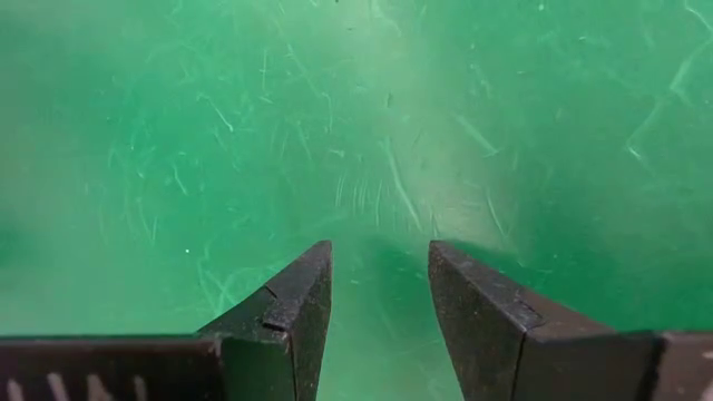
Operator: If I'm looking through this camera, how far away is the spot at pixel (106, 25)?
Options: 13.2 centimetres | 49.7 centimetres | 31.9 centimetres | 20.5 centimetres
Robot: 20.5 centimetres
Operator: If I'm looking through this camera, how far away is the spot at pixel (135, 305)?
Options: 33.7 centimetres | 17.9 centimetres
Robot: 17.9 centimetres
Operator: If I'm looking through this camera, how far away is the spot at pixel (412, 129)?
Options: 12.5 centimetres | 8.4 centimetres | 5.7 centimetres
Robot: 12.5 centimetres
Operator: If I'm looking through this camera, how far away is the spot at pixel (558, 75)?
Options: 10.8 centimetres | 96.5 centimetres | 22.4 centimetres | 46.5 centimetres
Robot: 10.8 centimetres
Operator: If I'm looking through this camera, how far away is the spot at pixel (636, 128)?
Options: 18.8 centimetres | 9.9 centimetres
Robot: 9.9 centimetres
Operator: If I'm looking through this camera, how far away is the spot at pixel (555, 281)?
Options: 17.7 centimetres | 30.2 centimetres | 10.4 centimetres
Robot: 10.4 centimetres
